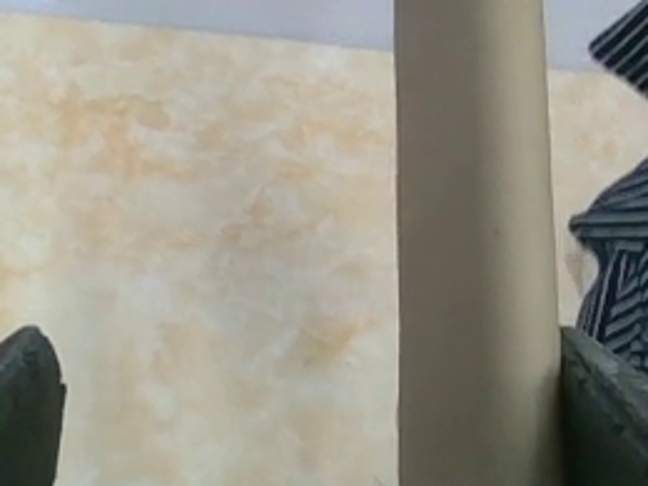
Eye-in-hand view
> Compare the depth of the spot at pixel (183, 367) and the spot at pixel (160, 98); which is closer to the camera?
the spot at pixel (183, 367)
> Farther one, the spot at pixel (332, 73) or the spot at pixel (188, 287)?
the spot at pixel (332, 73)
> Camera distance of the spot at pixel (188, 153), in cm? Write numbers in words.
seventy-one centimetres
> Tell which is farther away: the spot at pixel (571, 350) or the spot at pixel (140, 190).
the spot at pixel (140, 190)
